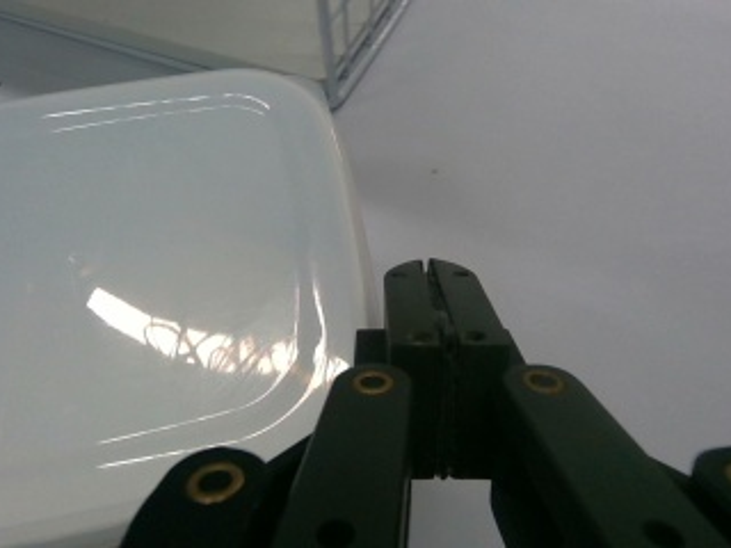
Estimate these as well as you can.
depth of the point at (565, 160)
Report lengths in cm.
20.0
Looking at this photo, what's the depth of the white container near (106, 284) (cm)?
18.4
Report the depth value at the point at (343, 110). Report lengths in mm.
220
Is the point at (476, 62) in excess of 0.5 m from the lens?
no
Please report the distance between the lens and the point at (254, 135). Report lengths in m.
0.198
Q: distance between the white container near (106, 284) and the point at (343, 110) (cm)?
12.0
